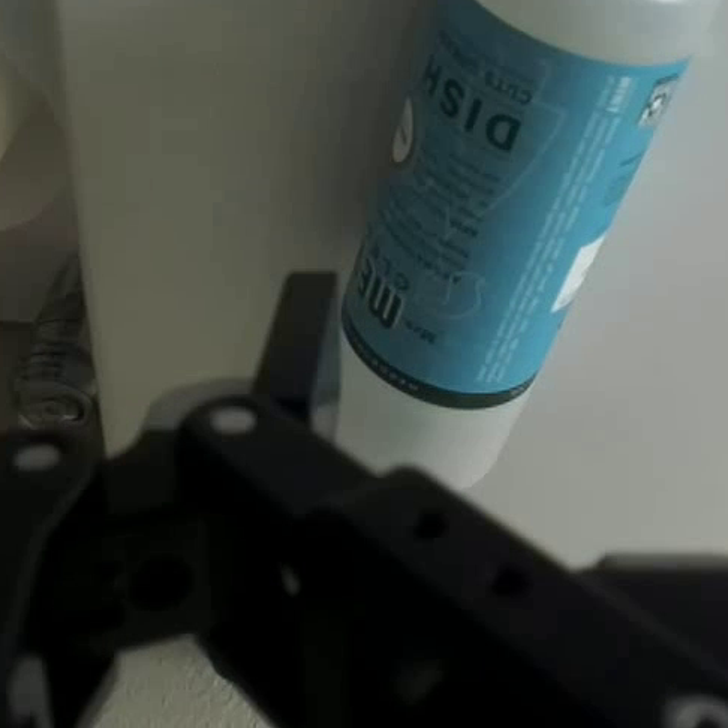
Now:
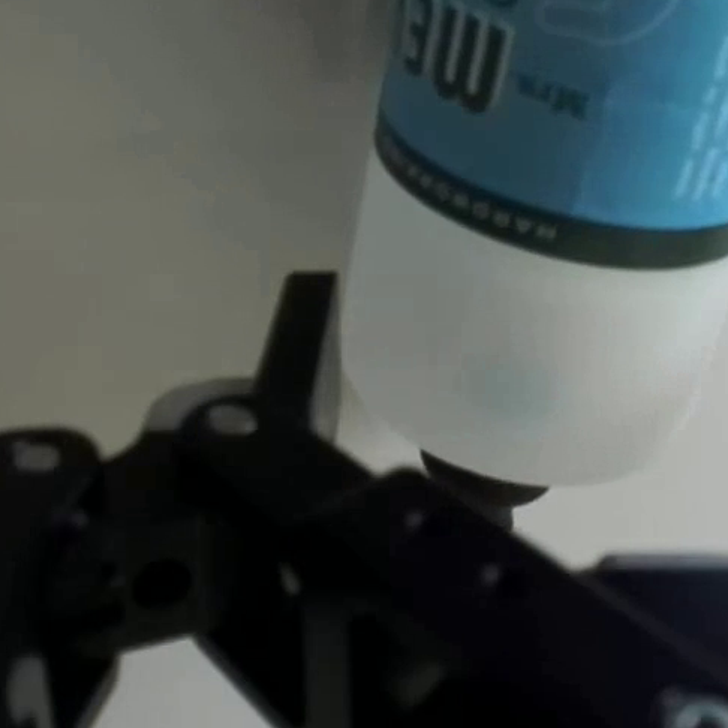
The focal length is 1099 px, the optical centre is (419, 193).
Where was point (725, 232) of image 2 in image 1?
[505, 394]
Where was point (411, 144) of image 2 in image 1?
[356, 327]
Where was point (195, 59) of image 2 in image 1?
[251, 226]
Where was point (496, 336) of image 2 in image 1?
[386, 424]
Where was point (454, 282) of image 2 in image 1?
[368, 396]
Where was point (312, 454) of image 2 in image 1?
on the gripper
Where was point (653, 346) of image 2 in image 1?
[466, 440]
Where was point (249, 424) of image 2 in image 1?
on the gripper
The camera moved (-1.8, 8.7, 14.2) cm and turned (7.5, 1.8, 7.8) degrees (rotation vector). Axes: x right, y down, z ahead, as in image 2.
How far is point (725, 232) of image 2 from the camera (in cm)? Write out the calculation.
Match in image 1: (505, 394)
Lens distortion: small
Corrected for the turn = (505, 394) rotated by (-7.5, -1.8, -7.8) degrees = (510, 534)
Shift in y = 534 − 232 = 302 px
Pixels from centre = 534 − 193 = 341 px
Depth = (focal length × move down − pixels from centre × move ahead) ÷ shift = (1099 × 8.7 − 341 × 14.2) ÷ 302 = (9561.3 − 4842.2) ÷ 302 = 4719.1 ÷ 302 = 15.6 cm
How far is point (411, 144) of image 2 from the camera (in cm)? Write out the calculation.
Match in image 1: (356, 327)
Lens distortion: small
Corrected for the turn = (356, 327) rotated by (-7.5, -1.8, -7.8) degrees = (349, 486)
Shift in y = 486 − 144 = 342 px
Pixels from centre = 486 − 193 = 293 px
Depth = (focal length × move down − pixels from centre × move ahead) ÷ shift = (1099 × 8.7 − 293 × 14.2) ÷ 342 = (9561.3 − 4160.6) ÷ 342 = 5400.7 ÷ 342 = 15.8 cm
